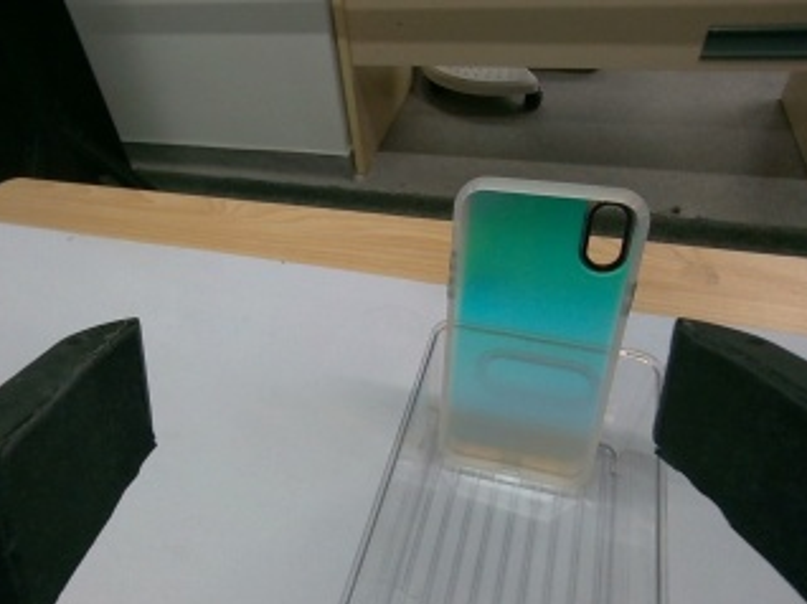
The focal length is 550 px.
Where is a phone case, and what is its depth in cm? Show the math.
Pixel: (541, 277)
Edges: (453, 326), (620, 339)
Size in pixels = √((620 - 453)² + (339 - 326)²) = 168 px
Physical size ≈ 7.1 cm
Depth = focal length · physical size / size in pixels = 550 · 7.1 / 168 = 23.2 cm
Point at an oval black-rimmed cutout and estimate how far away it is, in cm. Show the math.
Pixel: (600, 227)
Edges: (601, 271), (612, 203)
Size in pixels = √((612 - 601)² + (271 - 203)²) = 69 px
Physical size ≈ 2.7 cm
Depth = focal length · physical size / size in pixels = 550 · 2.7 / 69 = 21.5 cm
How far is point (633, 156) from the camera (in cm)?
156.0
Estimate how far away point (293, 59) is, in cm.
143.1
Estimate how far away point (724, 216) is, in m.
1.338
